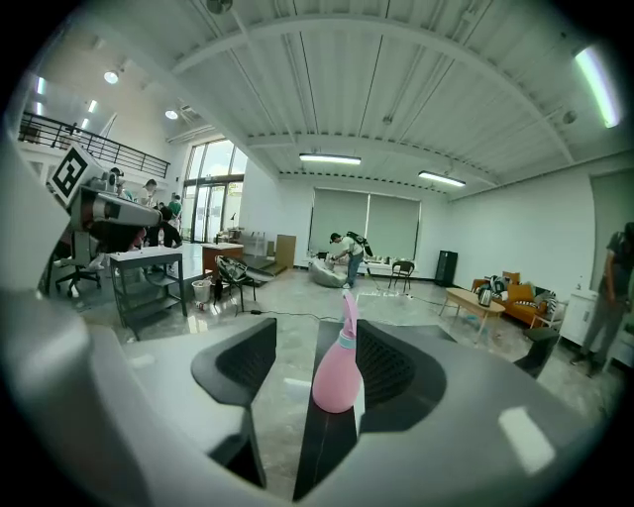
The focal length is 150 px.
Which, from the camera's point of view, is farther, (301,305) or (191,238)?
(191,238)

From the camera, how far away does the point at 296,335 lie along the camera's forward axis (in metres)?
1.503

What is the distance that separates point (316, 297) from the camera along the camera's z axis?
8.565ft

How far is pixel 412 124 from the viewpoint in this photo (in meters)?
1.674

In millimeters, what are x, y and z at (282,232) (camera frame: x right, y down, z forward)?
(-1086, -503, 4743)

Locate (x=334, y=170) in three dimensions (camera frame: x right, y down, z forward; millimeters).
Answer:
(507, -2202, 4000)

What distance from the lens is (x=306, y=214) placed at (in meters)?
4.623

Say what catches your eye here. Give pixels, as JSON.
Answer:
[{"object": "pink spray bottle", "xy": [338, 367]}]

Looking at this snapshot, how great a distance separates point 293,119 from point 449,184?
173.61 inches

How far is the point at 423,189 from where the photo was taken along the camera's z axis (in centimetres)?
408.2

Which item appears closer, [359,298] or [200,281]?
[200,281]

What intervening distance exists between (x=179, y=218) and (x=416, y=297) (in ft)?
26.067

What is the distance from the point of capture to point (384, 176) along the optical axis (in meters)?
3.859

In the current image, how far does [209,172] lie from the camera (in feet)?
17.100

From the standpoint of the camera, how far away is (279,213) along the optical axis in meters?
4.711

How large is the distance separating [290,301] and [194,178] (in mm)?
7079

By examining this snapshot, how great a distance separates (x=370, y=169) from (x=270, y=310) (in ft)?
12.998

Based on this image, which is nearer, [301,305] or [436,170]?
[301,305]
